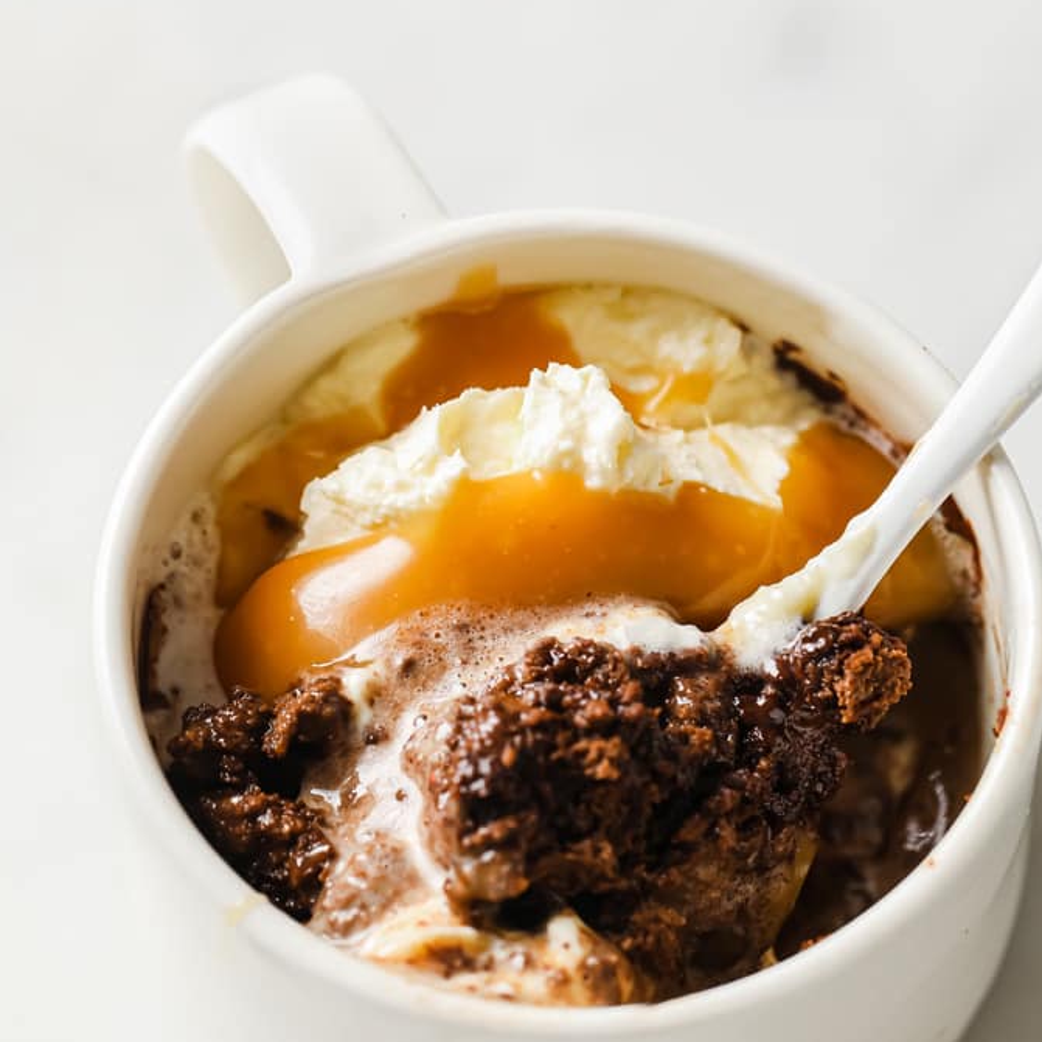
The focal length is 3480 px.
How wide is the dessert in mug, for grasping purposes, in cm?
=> Just about 8.3 cm.
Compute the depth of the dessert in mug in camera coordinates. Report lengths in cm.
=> Depth: 33.2 cm.
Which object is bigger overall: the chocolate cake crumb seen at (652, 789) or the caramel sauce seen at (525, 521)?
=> The caramel sauce is bigger in reality.
